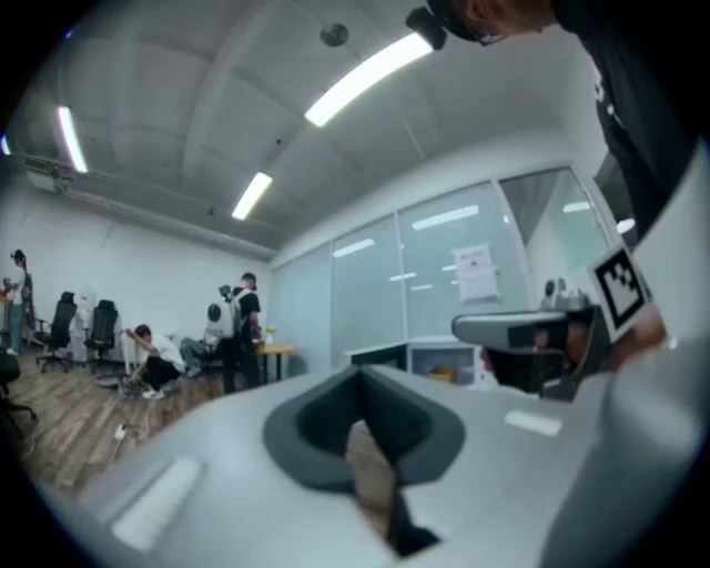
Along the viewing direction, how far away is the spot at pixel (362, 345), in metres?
1.778m or so.
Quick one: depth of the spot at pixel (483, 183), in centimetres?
Roughly 124.4cm.
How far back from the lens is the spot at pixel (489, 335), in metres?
It's roughly 0.121m from the lens.
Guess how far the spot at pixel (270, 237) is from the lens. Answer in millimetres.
Approximately 3729mm.
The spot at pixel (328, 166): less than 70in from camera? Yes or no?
no
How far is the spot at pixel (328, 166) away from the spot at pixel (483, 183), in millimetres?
The distance is about 2216mm.
